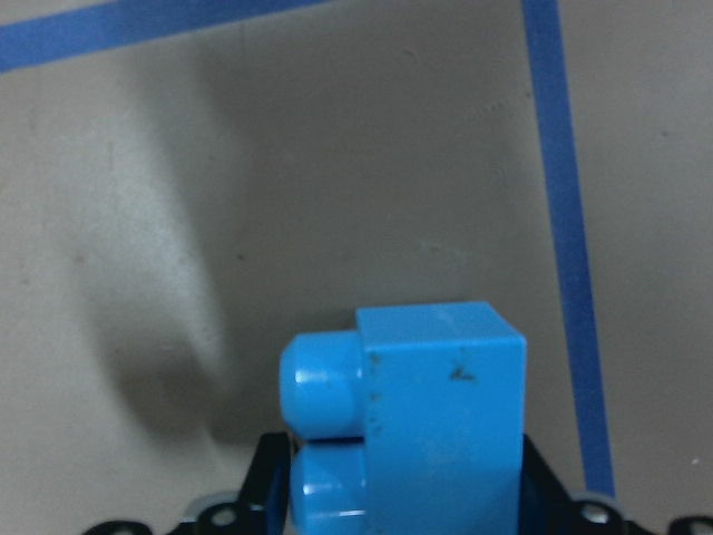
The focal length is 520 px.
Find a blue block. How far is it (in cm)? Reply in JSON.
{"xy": [425, 383], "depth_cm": 11.9}
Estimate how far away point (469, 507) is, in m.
0.127
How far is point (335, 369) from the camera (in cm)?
12.5
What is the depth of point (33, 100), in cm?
12.5
